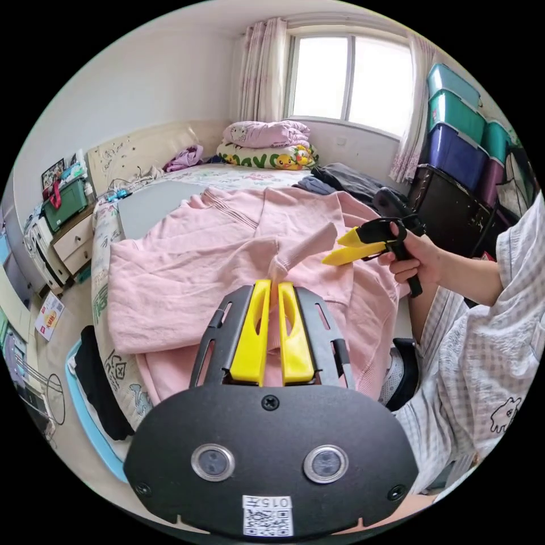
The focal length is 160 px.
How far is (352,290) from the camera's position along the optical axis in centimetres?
27.2

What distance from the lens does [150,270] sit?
0.932ft

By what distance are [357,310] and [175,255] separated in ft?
1.28

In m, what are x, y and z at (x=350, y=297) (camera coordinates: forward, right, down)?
(0.262, 0.134, 0.034)

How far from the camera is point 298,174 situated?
3.650ft

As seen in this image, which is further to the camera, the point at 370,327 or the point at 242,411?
the point at 370,327

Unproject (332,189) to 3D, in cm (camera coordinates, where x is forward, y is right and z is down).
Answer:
(51.0, 21.1, -32.4)

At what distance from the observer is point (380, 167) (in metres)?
1.18

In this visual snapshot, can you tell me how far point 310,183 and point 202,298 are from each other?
546 millimetres

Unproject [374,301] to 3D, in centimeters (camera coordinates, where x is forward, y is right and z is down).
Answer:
(26.5, 18.9, 4.3)

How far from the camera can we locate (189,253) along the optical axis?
32.8 cm

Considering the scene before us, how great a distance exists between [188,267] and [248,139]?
162.0cm

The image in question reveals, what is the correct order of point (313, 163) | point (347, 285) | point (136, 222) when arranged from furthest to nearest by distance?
point (313, 163)
point (136, 222)
point (347, 285)

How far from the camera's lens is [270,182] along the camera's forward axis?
2.730 ft

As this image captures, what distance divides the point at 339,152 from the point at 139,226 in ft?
6.36

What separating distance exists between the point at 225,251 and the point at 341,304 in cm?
25.1

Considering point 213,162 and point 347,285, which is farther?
point 213,162

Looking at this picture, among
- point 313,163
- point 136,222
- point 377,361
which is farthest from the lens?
point 313,163

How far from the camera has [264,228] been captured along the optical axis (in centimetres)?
38.3

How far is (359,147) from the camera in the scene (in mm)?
1202

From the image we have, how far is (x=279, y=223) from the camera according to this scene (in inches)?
16.13

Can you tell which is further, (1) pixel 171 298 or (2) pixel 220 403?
(1) pixel 171 298

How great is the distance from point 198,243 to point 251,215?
18.7 cm
